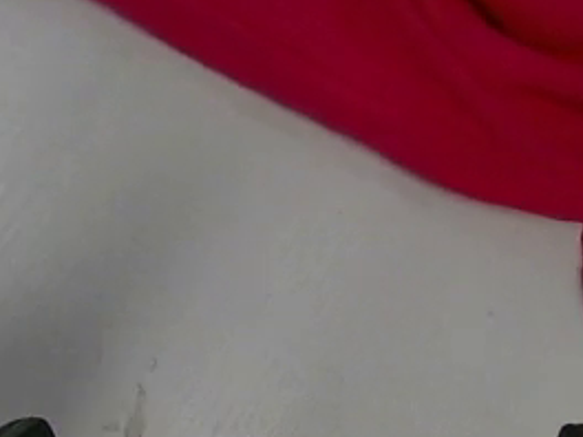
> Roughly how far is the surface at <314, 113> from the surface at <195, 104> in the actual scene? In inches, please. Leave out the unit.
1.7
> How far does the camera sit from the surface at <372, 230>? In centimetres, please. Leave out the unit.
32.4
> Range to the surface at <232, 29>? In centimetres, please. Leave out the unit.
30.1
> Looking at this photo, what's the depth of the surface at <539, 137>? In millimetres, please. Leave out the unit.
336
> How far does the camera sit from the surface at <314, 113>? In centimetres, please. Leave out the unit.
31.6
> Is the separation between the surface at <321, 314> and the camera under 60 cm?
Yes
